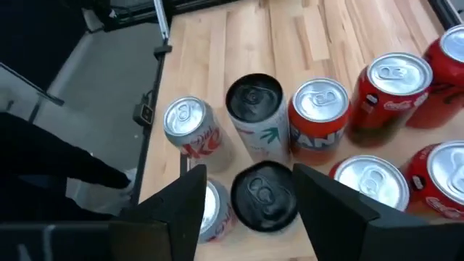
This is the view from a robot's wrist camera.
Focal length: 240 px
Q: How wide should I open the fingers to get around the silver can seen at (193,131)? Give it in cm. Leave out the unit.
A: 5.7
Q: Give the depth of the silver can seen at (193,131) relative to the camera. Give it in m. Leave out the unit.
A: 0.260
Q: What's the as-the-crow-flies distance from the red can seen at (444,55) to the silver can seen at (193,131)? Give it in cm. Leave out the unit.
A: 26.2
